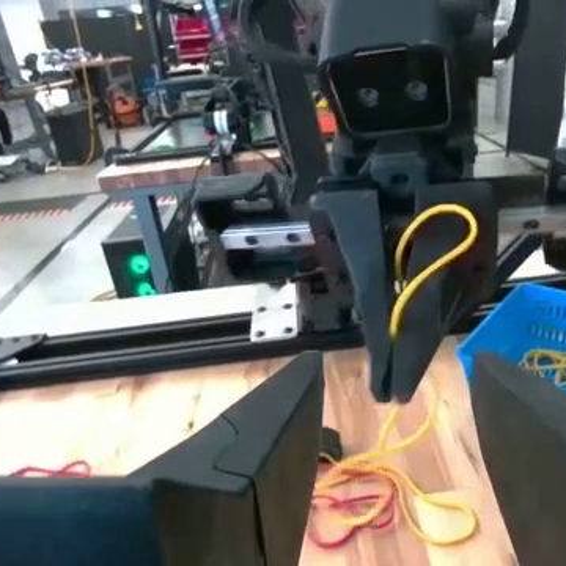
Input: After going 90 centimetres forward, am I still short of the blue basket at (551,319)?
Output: nope
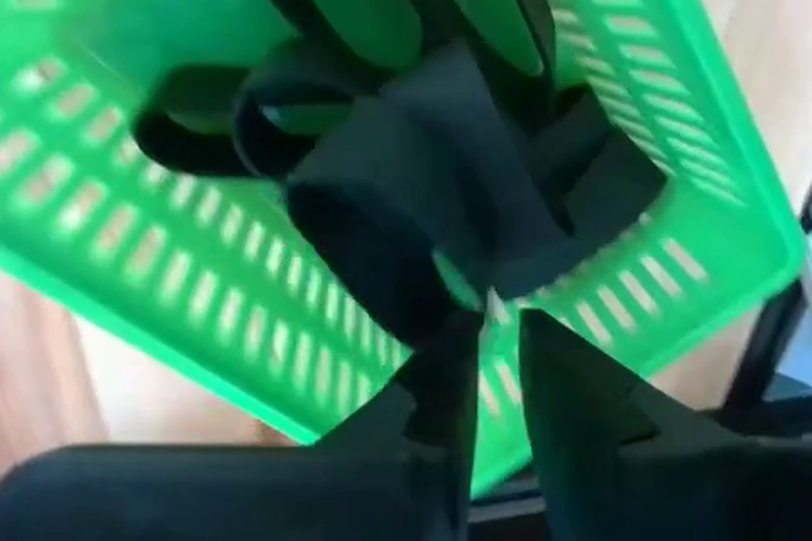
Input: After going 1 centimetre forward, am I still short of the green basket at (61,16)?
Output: yep
